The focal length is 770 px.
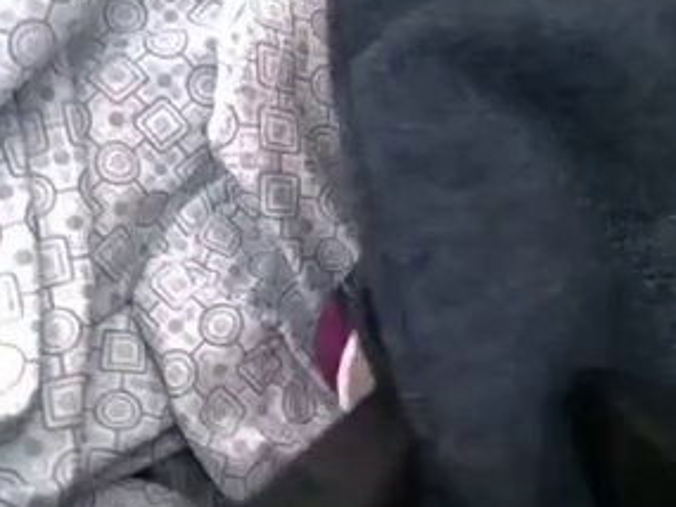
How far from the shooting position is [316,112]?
132 millimetres

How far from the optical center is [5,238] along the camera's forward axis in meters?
0.12

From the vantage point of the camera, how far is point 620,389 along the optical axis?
90 mm

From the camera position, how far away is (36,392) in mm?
111

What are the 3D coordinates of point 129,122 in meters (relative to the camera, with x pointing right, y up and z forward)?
(-0.034, 0.021, 0.131)

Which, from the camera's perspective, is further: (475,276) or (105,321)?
(105,321)

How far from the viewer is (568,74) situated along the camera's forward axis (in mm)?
96

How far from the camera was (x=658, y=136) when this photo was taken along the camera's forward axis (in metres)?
0.10

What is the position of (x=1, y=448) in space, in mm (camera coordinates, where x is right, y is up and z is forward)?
(-44, -26, 106)

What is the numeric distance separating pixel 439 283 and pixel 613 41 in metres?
0.04

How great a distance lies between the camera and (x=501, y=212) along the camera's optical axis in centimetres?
9.3

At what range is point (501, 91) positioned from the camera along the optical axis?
0.10 m

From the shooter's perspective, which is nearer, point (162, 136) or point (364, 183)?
point (364, 183)

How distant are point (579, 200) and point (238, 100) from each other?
60 mm

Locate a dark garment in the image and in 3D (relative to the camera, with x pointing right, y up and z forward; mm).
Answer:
[672,212], at (44, 6, 97)

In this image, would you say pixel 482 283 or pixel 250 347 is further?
pixel 250 347

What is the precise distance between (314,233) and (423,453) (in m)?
0.05

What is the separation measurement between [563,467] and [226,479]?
0.06m
